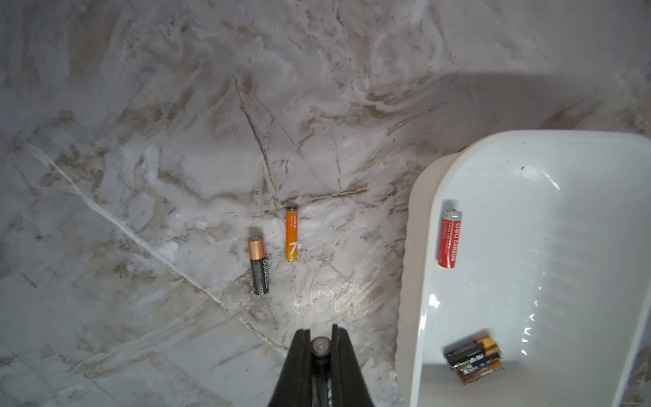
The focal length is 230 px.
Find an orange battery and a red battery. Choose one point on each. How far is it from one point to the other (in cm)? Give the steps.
Orange battery: pixel (292, 211), depth ≈ 20.6 cm
Red battery: pixel (451, 225), depth ≈ 20.4 cm
Difference across the image ≈ 14.2 cm
Depth difference = 20.6 - 20.4 = 0.2 cm
Total distance = √(difference across the image² + depth difference²) = √(14.2² + 0.2²) = 14.2 cm
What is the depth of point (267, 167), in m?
0.204
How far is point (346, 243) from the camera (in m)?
0.219
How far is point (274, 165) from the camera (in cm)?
20.4
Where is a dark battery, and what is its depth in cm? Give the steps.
Location: (256, 242)
Edge pixels: (255, 237), (262, 294)
Span in the image = √((262 - 255)² + (294 - 237)²) = 57 px
Physical span ≈ 5.2 cm
Distance = focal length × physical span / span in the image = 230 × 5.2 / 57 = 21.0 cm
